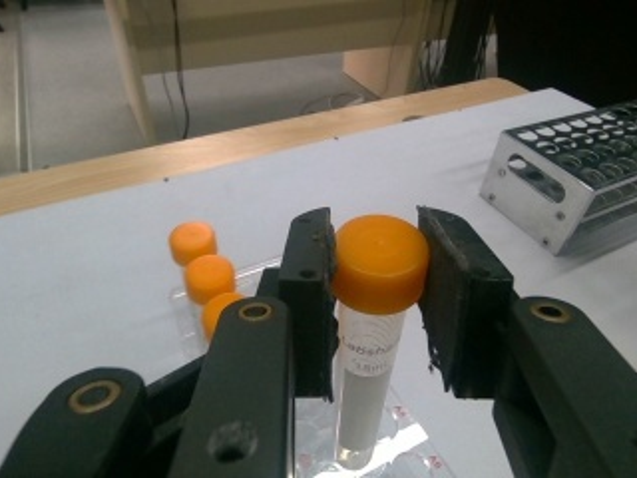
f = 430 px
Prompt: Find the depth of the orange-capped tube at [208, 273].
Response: Roughly 18.0 cm

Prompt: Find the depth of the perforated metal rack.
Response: Roughly 35.9 cm

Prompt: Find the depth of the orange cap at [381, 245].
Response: Roughly 9.7 cm

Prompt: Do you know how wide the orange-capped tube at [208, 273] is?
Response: Roughly 2.0 cm

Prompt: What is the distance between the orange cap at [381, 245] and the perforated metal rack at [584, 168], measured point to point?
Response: Roughly 33.5 cm

